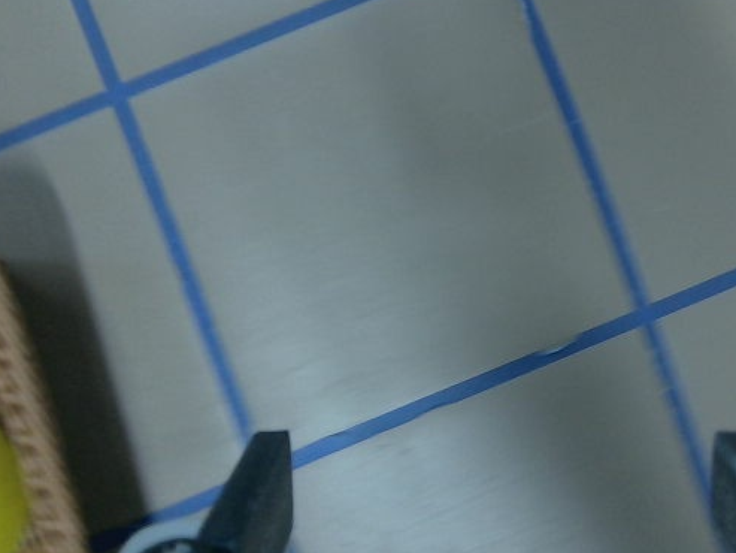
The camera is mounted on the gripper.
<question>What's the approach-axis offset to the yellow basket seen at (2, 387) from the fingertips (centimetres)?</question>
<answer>18.4 cm</answer>
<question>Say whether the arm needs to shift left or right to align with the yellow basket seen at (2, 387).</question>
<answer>Left</answer>
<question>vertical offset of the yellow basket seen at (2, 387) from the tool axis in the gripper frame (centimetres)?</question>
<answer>6.0 cm down</answer>
